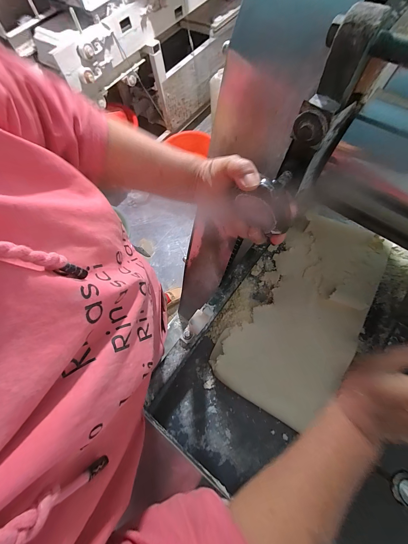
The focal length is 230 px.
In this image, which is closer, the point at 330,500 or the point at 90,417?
the point at 90,417

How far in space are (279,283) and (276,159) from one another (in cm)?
34.7

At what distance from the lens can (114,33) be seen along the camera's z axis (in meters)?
1.152

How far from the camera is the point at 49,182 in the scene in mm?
183

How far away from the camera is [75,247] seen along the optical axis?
183mm

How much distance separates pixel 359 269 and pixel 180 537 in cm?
60.5

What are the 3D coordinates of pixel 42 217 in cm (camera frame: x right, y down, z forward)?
(-11.1, -3.8, 15.9)

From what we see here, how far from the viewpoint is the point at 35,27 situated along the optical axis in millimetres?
1167

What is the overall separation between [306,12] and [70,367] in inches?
17.68

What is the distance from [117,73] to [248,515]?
71.00 inches

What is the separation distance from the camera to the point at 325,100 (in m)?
0.228

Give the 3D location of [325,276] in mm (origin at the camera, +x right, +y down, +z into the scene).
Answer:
(303, 11, 574)

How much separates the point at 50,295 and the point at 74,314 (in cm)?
2.0

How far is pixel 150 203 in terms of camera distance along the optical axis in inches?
67.70

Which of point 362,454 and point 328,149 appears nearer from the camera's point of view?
point 362,454

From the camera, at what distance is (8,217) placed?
0.462 ft

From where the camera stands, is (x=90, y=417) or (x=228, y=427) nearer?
(x=90, y=417)

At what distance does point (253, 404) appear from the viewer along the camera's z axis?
49.6 centimetres

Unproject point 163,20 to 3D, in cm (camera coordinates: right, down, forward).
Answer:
(-22.9, -140.6, 129.0)

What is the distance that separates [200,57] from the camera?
1.688m

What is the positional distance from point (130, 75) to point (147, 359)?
1700 mm

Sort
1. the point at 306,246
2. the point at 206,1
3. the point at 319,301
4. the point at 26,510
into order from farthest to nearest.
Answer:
the point at 206,1, the point at 306,246, the point at 319,301, the point at 26,510

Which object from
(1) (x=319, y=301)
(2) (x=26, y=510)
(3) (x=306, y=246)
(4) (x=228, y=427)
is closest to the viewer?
(2) (x=26, y=510)
